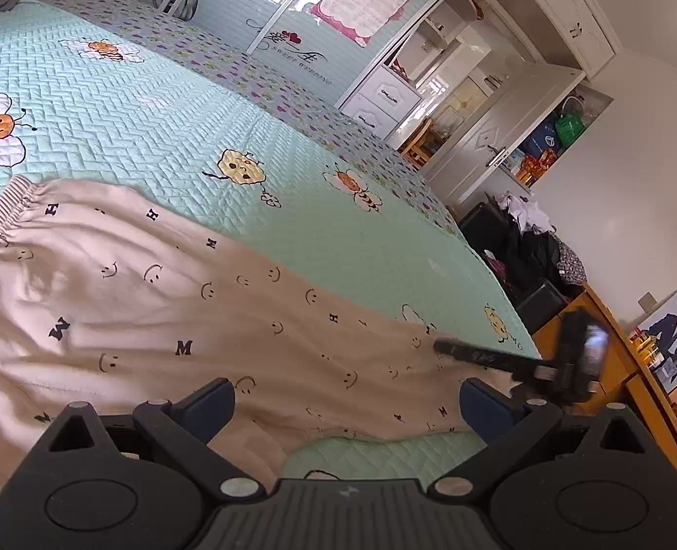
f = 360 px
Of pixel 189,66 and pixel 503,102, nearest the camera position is pixel 189,66.
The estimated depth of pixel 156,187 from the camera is 321 mm.
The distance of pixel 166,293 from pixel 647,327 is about 1987 mm.
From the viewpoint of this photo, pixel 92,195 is 243 mm away.
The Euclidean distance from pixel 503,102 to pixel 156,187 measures 3186 mm.
